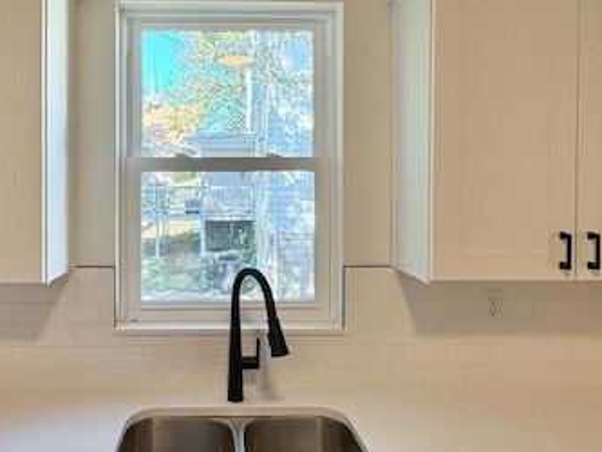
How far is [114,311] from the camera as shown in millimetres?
1989

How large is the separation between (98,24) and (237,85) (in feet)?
1.64

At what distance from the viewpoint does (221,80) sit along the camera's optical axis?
2.11m

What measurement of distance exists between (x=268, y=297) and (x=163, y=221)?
0.53 meters

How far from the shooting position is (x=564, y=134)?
1762mm

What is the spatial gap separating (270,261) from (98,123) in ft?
2.44

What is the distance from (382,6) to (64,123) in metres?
1.09

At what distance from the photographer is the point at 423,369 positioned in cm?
212

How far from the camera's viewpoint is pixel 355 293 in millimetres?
2082

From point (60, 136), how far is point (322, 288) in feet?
3.31

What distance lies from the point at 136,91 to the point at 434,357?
1.34 meters

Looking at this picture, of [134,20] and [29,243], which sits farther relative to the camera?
[134,20]

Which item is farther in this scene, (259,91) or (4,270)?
(259,91)

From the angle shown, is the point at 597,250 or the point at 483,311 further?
the point at 483,311

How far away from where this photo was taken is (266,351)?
2058mm

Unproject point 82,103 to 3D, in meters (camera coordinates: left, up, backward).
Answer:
(0.71, 0.40, -1.95)

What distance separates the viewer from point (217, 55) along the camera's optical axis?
6.90 ft

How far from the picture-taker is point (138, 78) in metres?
2.07

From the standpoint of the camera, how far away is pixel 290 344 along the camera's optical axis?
81.1 inches

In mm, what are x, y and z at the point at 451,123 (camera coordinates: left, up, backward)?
(-401, 279, -1724)

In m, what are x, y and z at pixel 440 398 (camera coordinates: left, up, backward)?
(-0.43, -0.54, -2.02)
